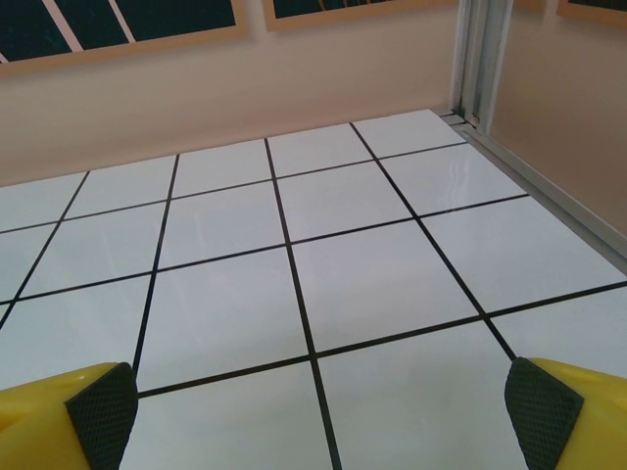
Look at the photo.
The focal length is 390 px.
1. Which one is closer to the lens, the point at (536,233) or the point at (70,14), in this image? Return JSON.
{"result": "point at (536,233)"}
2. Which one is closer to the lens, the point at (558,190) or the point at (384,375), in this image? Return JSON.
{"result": "point at (384,375)"}
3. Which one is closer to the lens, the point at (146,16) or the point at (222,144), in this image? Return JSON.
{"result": "point at (146,16)"}
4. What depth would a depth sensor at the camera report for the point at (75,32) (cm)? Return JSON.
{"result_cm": 37.9}
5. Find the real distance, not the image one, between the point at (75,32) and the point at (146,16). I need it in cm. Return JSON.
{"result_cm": 7.1}
